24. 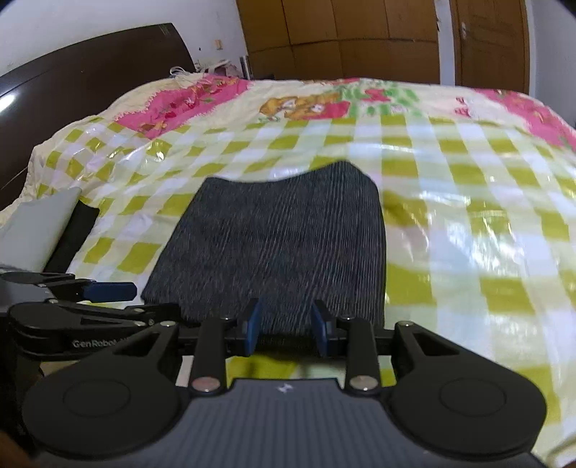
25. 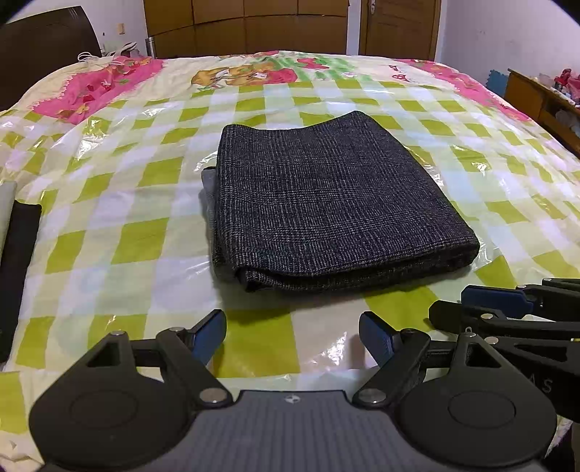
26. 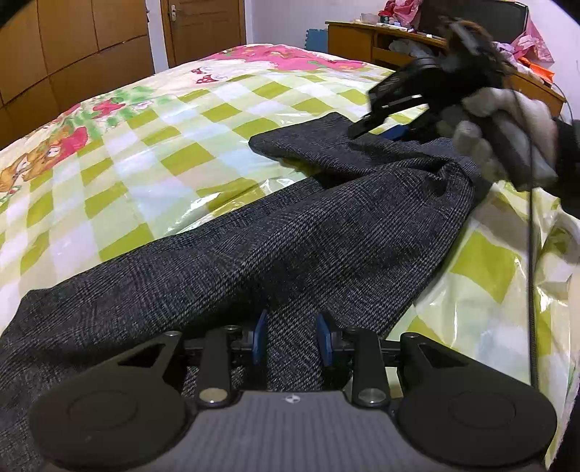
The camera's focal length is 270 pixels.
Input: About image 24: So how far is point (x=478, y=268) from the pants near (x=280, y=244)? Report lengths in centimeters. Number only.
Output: 21.0
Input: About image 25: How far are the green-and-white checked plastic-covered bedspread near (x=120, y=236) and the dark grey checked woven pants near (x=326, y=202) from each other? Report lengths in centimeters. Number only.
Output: 21.4
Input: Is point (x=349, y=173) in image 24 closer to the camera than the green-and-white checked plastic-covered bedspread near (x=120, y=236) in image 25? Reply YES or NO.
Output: NO
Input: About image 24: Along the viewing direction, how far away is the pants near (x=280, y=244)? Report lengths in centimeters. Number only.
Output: 26.1
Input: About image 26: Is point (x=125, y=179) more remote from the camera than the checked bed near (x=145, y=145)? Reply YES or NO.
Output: NO
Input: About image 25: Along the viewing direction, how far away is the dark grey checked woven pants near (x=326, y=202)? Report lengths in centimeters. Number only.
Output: 23.2
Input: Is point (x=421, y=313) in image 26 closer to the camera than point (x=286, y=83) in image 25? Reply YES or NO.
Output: YES
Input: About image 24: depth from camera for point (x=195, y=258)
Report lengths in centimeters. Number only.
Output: 26.1
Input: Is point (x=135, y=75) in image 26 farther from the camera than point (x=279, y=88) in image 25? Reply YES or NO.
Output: YES
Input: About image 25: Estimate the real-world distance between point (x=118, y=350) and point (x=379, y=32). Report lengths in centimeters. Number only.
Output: 310.1
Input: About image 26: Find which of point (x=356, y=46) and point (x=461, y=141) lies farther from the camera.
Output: point (x=356, y=46)
